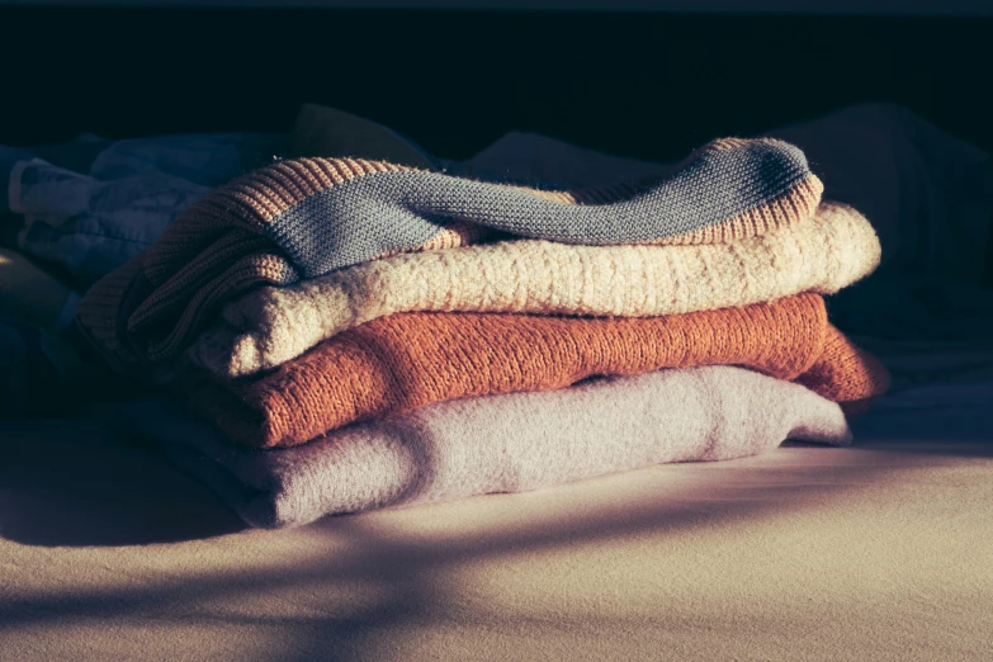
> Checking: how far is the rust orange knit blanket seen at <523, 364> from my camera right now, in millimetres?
Depth: 834 millimetres.
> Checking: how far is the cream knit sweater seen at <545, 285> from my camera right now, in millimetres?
Depth: 843 millimetres.
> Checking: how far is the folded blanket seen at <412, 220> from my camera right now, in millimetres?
Depth: 834 millimetres.
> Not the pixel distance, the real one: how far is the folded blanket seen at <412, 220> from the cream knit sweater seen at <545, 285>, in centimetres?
Looks like 7.8 centimetres.
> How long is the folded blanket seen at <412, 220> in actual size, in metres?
It comes to about 0.392 metres.
